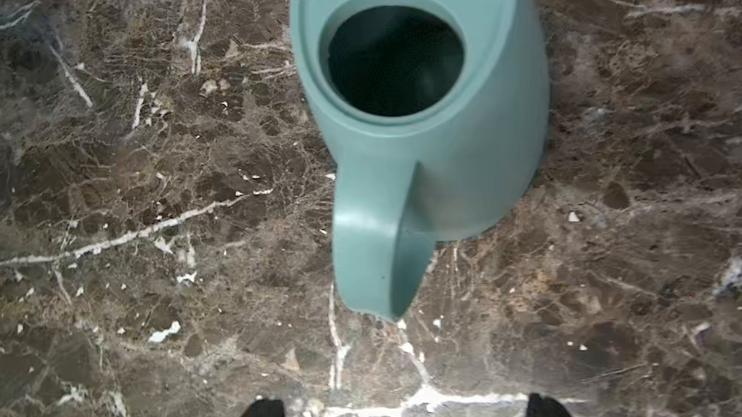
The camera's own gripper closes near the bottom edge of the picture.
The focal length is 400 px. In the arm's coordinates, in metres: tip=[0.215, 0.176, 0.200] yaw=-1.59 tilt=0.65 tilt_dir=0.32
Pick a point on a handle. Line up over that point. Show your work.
Handle: pixel (382, 239)
Spot straight below the gripper: (470, 304)
Gap right in the picture ≈ -0.018 m
Gap up in the picture ≈ 0.039 m
Picture right, in the arm's axes = (cos(yaw), sin(yaw)) = (cos(-1.59), sin(-1.59)) = (-0.019, -1.000)
Picture up, in the arm's axes = (-sin(yaw), cos(yaw)) = (1.000, -0.019)
Move = gap right · picture right + gap up · picture up = -0.018 · (-0.019, -1.000) + 0.039 · (1.000, -0.019) = (0.039, 0.017) m
Target = tip + move = (0.215, 0.176) + (0.039, 0.017) = (0.254, 0.193) m
Length of the move = √(0.039² + 0.017²) = 0.043 m
Lined up before the move (within 0.02 m)? 0.043 ≥ 0.02, so no
